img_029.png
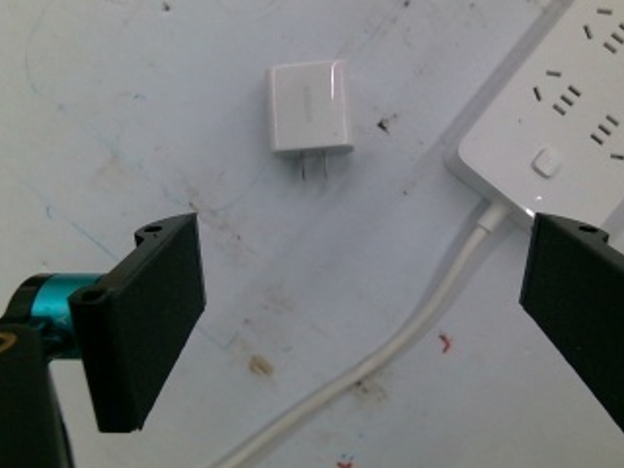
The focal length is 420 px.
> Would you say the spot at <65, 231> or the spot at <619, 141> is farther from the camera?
The spot at <65, 231>, I'd say.
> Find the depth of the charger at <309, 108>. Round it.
0.23 meters from the camera.
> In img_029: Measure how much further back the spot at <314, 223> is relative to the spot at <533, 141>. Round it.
Roughly 0.04 meters.
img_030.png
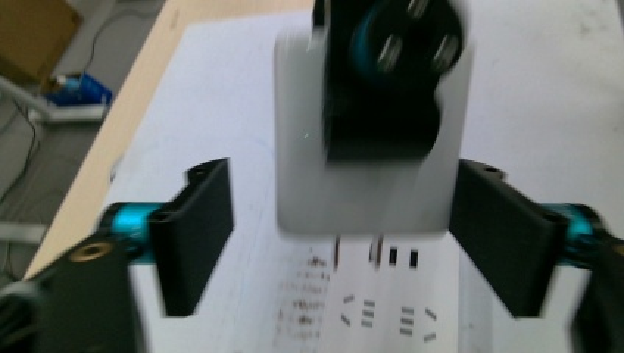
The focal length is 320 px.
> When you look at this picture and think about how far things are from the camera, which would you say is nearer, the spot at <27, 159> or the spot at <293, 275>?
The spot at <293, 275>, it seems.
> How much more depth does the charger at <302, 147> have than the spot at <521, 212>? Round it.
Something like 0.04 meters.
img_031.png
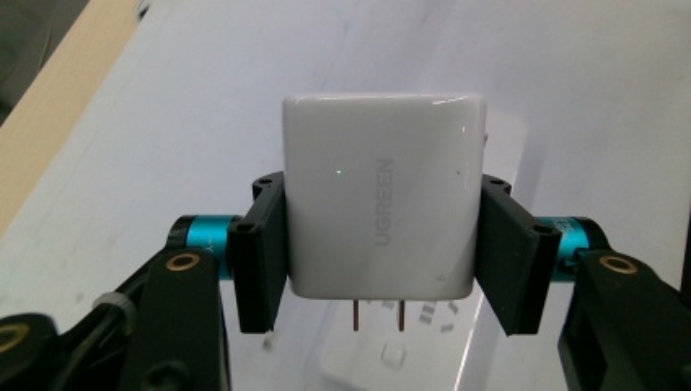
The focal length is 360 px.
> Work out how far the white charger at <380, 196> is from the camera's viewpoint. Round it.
Maybe 0.09 meters.
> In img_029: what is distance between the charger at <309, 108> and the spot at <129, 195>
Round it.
It comes to 0.13 meters.
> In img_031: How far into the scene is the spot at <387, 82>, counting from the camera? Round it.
Looks like 0.32 meters.
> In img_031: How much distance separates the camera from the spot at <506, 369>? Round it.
It's about 0.24 meters away.
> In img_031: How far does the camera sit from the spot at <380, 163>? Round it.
I'd estimate 0.09 meters.
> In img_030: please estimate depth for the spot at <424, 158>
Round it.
The camera is 0.10 meters from the spot at <424, 158>.
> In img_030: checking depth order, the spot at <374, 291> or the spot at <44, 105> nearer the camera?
Should be the spot at <374, 291>.
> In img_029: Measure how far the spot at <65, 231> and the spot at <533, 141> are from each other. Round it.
Around 0.28 meters.
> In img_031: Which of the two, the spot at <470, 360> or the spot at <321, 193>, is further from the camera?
That's the spot at <470, 360>.
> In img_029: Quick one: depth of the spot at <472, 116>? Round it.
0.25 meters.
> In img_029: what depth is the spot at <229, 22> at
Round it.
I'd estimate 0.26 meters.
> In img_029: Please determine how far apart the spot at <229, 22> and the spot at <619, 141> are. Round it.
It comes to 0.23 meters.
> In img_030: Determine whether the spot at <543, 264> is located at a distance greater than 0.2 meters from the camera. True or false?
False.
